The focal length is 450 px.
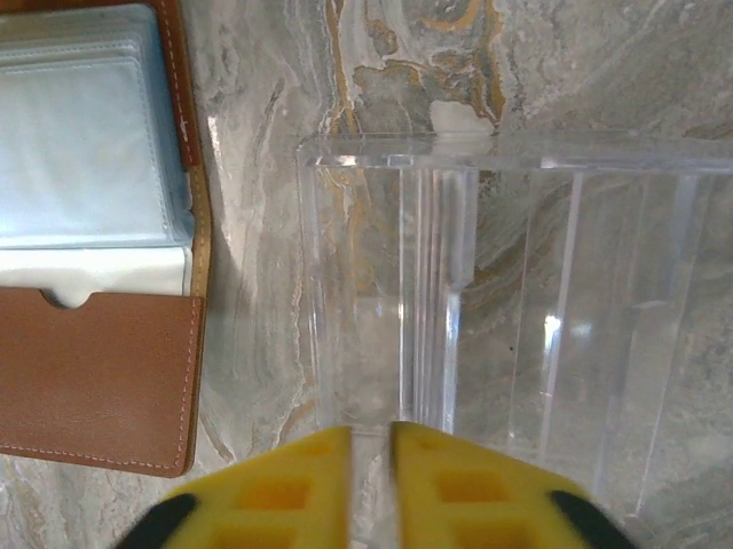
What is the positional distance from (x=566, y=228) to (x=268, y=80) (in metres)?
0.097

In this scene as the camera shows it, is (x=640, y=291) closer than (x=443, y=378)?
Yes

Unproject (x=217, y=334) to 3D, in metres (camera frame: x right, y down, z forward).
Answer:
(-0.056, 0.022, 0.165)

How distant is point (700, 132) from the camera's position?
114mm

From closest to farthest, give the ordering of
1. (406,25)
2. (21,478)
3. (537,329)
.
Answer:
(406,25), (537,329), (21,478)

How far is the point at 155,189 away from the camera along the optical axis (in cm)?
13.4

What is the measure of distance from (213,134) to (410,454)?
0.373ft

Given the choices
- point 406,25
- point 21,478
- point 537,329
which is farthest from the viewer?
point 21,478

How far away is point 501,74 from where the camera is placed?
119mm

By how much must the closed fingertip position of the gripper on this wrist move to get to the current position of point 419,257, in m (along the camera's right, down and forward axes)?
(0.015, -0.041, 0.047)

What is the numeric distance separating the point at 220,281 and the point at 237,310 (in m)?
0.012

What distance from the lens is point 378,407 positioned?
162 mm

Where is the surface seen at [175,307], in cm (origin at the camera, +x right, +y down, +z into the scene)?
(-6.3, 1.1, 14.6)

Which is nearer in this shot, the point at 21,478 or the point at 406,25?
the point at 406,25

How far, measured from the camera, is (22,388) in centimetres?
15.1

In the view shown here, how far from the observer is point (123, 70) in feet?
0.409

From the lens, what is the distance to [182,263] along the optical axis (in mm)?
148

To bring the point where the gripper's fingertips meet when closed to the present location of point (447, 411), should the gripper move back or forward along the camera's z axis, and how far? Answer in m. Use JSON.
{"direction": "forward", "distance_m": 0.063}

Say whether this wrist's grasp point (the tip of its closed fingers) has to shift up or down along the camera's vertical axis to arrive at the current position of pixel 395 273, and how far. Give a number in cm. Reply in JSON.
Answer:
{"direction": "up", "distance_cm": 3.6}

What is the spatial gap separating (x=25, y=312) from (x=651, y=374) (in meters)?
0.210

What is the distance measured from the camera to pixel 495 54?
118 millimetres

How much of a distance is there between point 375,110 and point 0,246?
13.6 centimetres

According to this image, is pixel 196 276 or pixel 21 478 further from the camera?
pixel 21 478

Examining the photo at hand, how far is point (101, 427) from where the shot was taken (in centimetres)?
14.4

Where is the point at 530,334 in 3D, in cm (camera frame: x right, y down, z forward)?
(5.2, 1.9, 14.1)

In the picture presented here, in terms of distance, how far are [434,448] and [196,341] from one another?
9.3cm

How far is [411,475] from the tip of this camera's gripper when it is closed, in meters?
0.026
